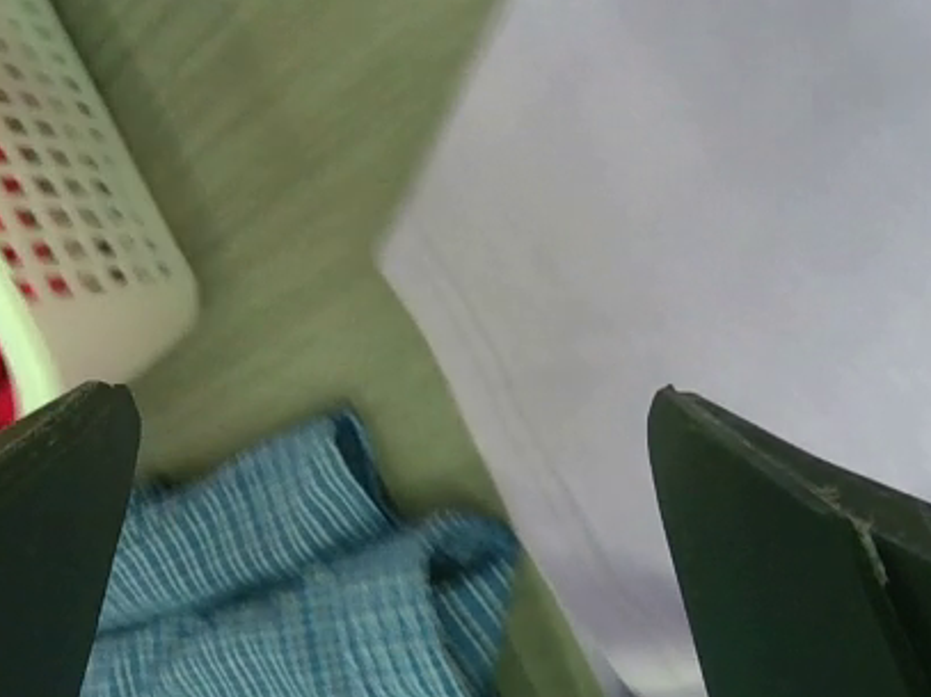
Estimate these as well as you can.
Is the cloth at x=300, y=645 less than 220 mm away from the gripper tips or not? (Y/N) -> Y
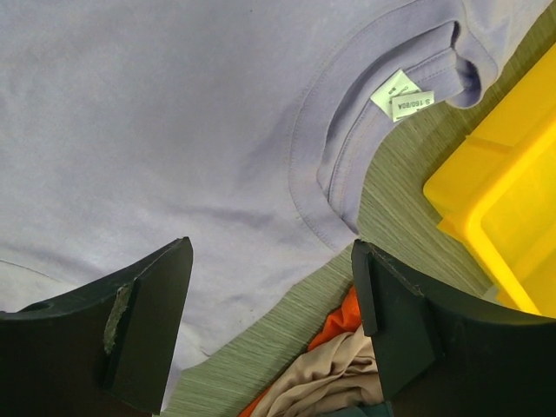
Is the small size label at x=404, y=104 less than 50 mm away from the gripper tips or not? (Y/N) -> N
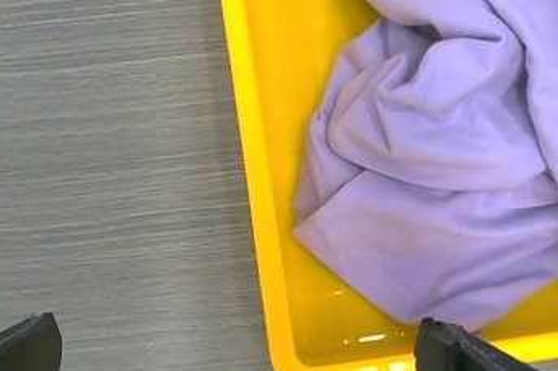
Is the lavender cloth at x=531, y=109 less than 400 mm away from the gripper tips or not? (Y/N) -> Y
